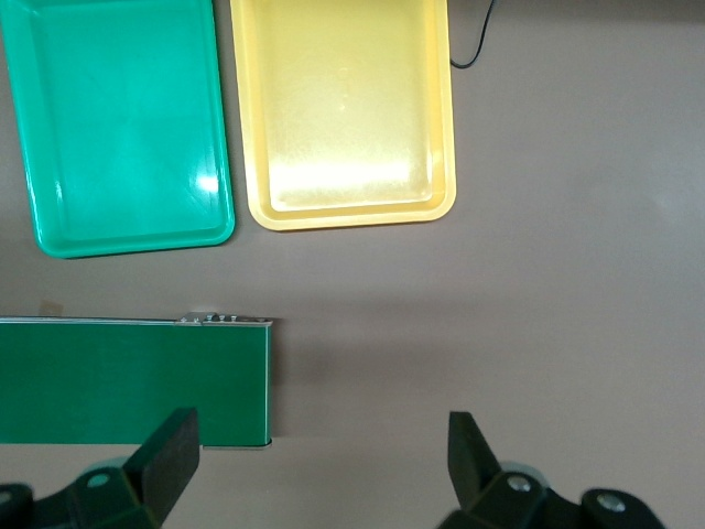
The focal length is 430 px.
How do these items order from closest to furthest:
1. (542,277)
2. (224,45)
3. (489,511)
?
(489,511)
(224,45)
(542,277)

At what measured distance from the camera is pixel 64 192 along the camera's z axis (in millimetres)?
554

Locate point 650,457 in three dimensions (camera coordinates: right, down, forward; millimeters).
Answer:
(428, 278, 613)

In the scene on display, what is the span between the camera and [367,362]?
1.923 ft

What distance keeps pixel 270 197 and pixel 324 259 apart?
108 mm

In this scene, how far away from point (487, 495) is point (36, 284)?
650 millimetres

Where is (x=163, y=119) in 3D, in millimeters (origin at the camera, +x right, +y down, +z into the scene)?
(-249, -190, 550)

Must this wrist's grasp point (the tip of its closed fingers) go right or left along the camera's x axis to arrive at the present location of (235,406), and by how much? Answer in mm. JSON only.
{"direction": "left", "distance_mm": 136}

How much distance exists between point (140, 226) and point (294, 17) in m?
0.34

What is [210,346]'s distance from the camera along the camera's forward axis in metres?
0.51

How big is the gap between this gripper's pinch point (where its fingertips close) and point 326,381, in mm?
435

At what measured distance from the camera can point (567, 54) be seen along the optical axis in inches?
22.05

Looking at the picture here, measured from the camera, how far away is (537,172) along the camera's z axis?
57.2 cm

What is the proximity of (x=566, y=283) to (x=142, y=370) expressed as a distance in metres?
0.56

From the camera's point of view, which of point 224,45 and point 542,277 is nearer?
point 224,45

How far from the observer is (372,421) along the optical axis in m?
0.59

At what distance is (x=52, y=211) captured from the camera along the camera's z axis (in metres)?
0.55

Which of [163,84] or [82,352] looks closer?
[82,352]

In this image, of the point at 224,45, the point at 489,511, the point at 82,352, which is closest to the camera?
the point at 489,511

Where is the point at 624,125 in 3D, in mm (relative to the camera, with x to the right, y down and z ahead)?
(363, -191, 571)

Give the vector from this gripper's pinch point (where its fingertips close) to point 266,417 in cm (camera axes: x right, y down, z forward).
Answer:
(-9.9, 12.6, 36.1)

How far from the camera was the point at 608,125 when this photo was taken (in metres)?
0.57

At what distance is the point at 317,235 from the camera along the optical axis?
56.9cm

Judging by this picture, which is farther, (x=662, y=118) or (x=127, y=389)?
(x=662, y=118)

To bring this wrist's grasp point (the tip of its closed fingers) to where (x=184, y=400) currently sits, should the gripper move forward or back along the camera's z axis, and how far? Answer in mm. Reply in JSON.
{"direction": "forward", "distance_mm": 351}

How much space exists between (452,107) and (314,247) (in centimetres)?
26.0

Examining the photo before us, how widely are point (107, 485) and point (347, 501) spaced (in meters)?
0.57
